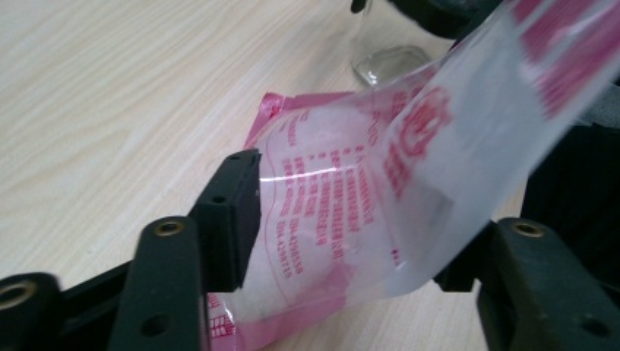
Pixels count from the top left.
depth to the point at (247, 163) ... 0.087 m
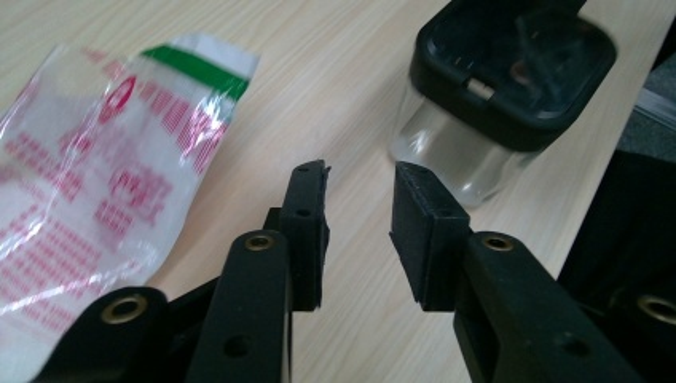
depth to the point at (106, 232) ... 0.163 m
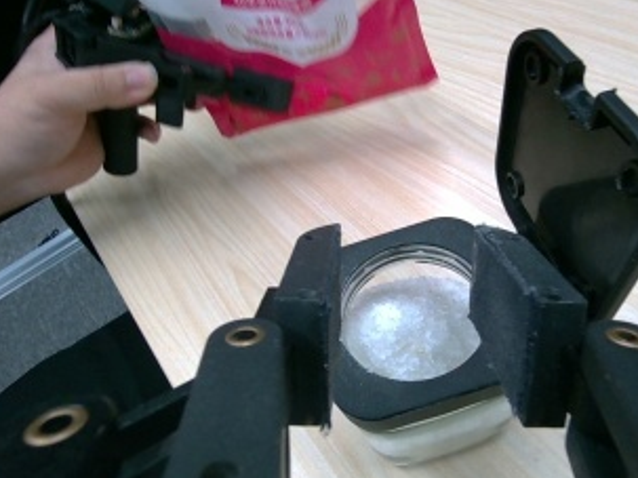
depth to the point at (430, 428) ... 0.166 m
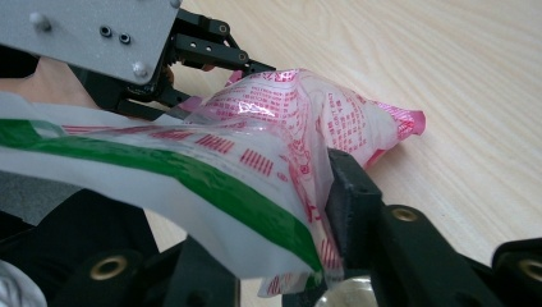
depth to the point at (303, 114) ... 0.128 m
